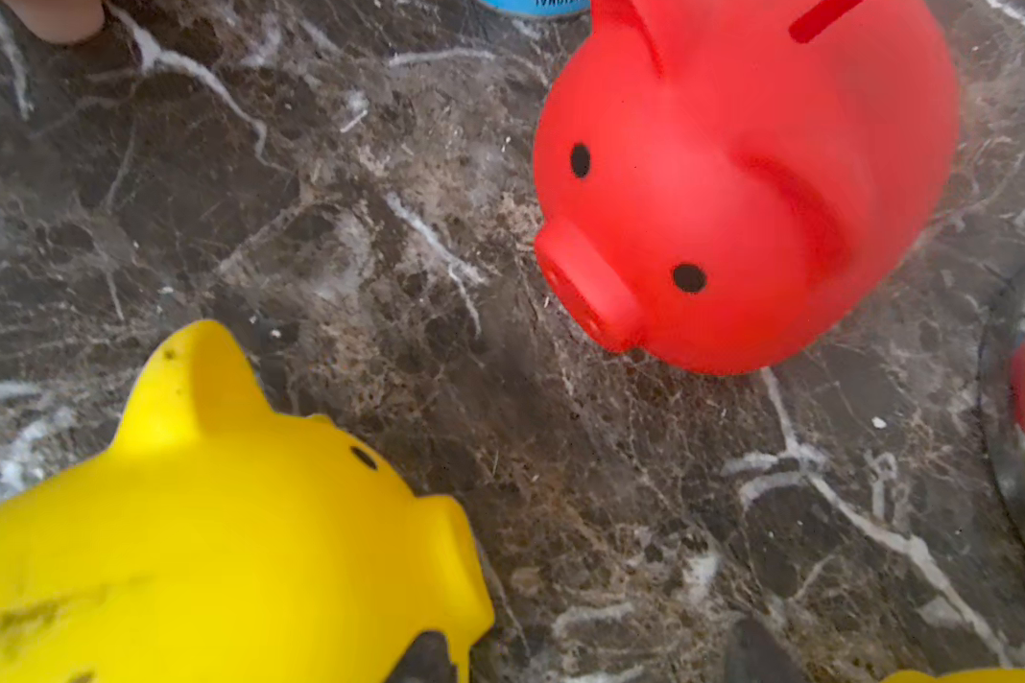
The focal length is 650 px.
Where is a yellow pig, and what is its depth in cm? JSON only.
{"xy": [117, 623], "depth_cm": 10.2}
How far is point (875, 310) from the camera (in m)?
0.232
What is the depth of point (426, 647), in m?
0.087
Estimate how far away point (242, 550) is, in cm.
11.1
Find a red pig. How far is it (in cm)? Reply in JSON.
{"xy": [746, 153], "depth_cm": 13.1}
